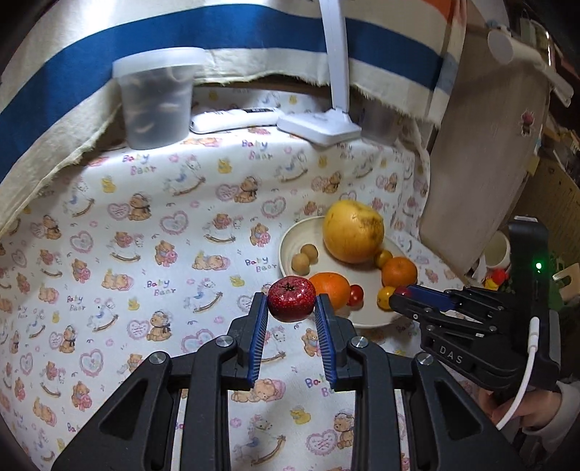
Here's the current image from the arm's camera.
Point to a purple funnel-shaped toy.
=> not in this picture
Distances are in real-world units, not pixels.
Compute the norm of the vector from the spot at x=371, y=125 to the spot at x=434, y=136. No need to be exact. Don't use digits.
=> sixteen centimetres
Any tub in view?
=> yes
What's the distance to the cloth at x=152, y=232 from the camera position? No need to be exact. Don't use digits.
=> twenty-three centimetres
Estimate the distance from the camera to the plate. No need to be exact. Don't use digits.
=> thirty centimetres
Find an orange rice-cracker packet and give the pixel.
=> not in frame
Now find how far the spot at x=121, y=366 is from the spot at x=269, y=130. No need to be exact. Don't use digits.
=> thirty-two centimetres
